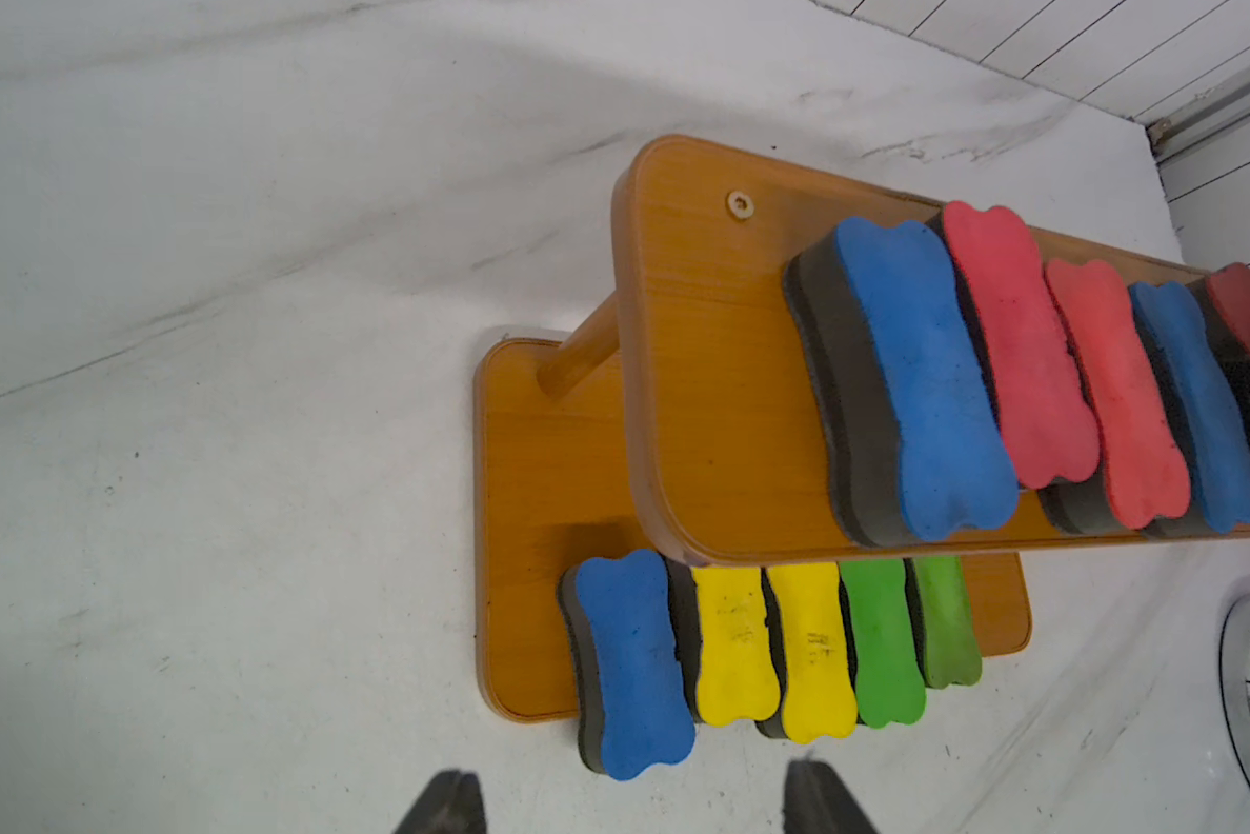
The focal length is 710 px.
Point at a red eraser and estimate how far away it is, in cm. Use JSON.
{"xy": [1039, 395], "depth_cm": 17.5}
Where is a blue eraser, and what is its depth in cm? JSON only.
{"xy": [1228, 487], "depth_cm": 20.4}
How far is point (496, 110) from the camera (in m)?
0.327
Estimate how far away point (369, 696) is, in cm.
23.8
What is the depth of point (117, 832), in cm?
20.1
